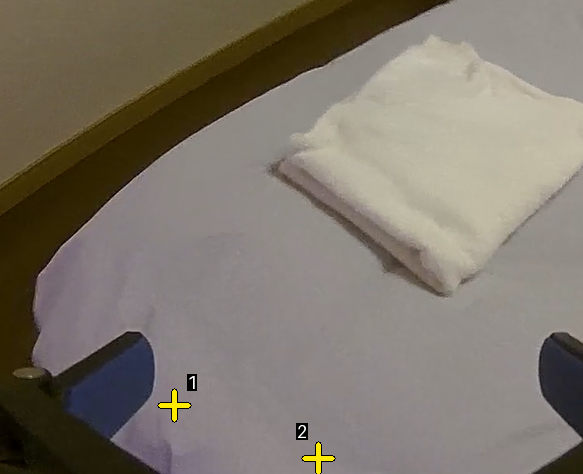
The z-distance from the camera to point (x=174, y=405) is 48.1 centimeters.
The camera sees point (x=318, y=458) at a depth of 44.7 centimeters.
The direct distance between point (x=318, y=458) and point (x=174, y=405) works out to 12.8 centimeters.
